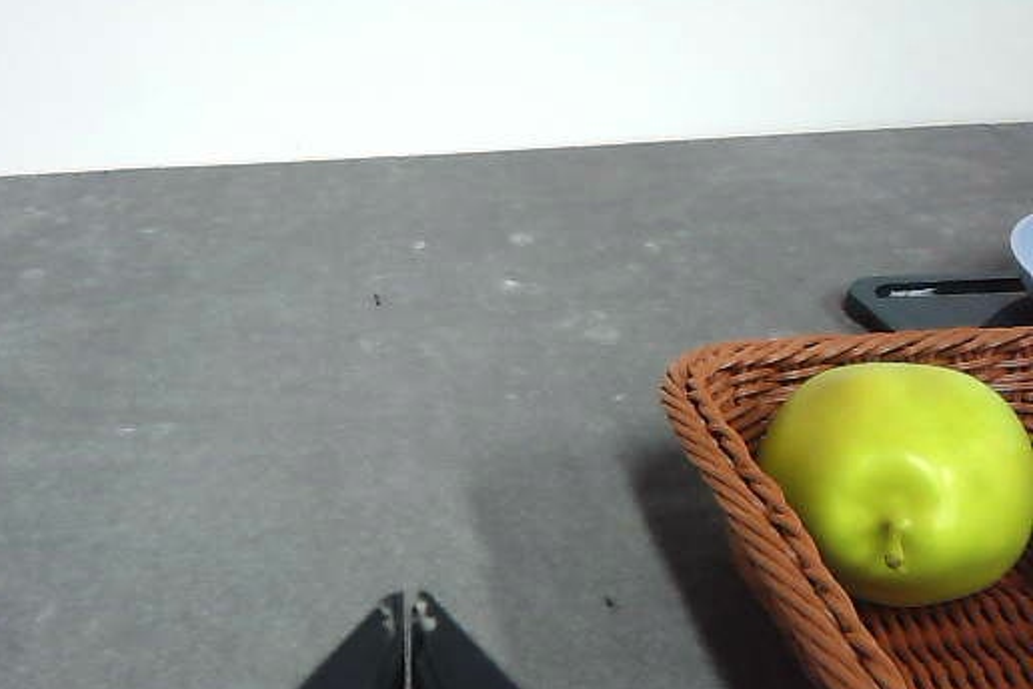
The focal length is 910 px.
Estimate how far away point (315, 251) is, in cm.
57.2
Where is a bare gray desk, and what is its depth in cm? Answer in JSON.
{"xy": [195, 401], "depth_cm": 42.1}
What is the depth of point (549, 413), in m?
0.402
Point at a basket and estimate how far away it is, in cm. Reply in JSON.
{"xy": [793, 599], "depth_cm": 21.5}
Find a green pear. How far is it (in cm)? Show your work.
Pixel: (897, 479)
Edges: (839, 367), (985, 585)
Size in the image = √((985 - 839)² + (585 - 367)²) = 262 px
Real size ≈ 6.9 cm
Distance from the camera = focal length × real size / size in the image = 910 × 6.9 / 262 = 24.0 cm
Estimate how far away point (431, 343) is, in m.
0.461
